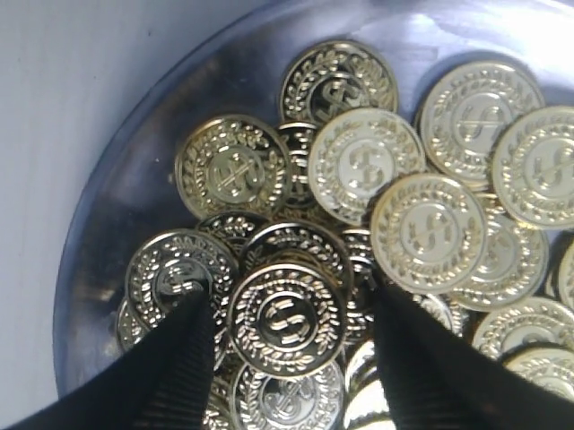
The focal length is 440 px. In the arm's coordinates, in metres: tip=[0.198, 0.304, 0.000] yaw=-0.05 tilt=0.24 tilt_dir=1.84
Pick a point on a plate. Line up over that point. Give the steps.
Plate: at (135, 161)
Where the gripper would land: (292, 312)
Error right in the picture ≈ -0.046 m
Error up in the picture ≈ 0.042 m
Picture right, in the arm's axes = (cos(yaw), sin(yaw)) = (cos(-0.05), sin(-0.05)) = (0.999, -0.050)
Picture up, in the arm's axes = (-sin(yaw), cos(yaw)) = (0.050, 0.999)
Move = error right × picture right + error up × picture up = -0.046 × (0.999, -0.050) + 0.042 × (0.050, 0.999) = (-0.044, 0.044) m
Goal = tip + move = (0.198, 0.304) + (-0.044, 0.044) = (0.154, 0.348) m
Length of the move = √((-0.044)² + 0.044²) = 0.062 m
Lined up to begin with (within 0.02 m)? 0.062 ≥ 0.02, so no
